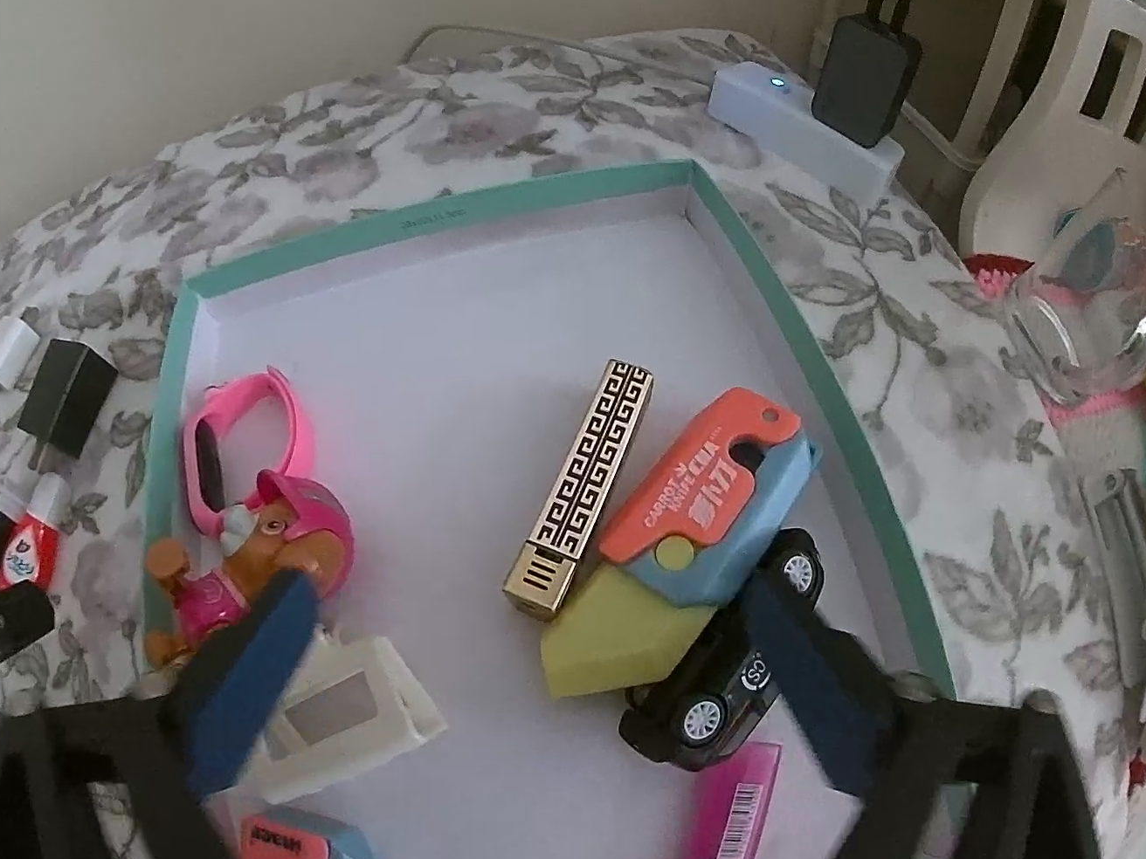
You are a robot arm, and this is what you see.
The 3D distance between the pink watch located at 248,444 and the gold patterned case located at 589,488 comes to 12.8 cm.
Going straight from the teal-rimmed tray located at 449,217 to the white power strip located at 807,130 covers 19.6 cm.
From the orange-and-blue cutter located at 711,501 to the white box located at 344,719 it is 11.2 cm.
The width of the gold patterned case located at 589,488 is 1.5 cm.
